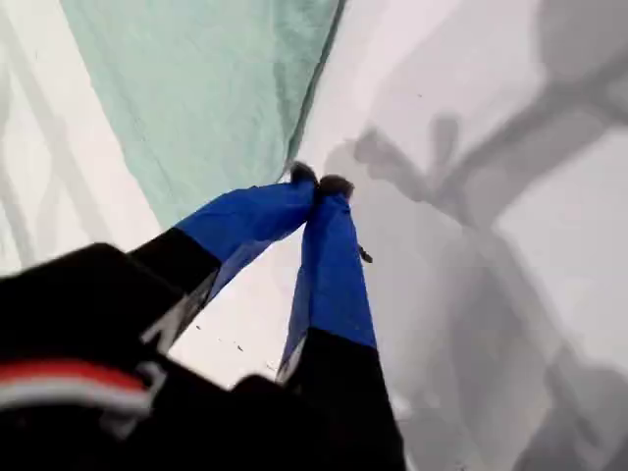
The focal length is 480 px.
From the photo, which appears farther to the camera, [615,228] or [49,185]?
[49,185]

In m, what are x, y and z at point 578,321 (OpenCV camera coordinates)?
(0.078, 0.025, 0.141)

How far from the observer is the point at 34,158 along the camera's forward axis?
39.7 cm

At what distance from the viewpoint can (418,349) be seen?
0.591ft

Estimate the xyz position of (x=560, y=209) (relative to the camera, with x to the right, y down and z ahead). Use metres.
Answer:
(0.071, -0.007, 0.138)

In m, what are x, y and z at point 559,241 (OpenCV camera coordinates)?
(0.072, 0.002, 0.140)

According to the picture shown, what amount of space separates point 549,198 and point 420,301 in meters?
0.06

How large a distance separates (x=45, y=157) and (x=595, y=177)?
1.256ft

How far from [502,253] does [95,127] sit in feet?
0.88

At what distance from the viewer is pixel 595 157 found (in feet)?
0.42

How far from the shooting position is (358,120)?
0.18 m

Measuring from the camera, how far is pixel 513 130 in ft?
0.47

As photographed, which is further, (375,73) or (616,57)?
(375,73)

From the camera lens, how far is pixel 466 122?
0.495 feet

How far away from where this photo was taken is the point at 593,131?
5.07 inches

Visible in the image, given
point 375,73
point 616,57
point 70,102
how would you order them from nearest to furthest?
point 616,57
point 375,73
point 70,102

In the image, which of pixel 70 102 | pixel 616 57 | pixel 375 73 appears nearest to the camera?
pixel 616 57

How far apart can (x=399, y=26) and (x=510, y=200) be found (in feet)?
0.22

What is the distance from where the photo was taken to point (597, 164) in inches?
5.11

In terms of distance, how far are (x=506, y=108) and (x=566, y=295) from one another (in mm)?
58

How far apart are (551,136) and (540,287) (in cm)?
4.5

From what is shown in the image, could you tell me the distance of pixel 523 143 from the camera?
141 mm

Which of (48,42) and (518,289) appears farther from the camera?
(48,42)
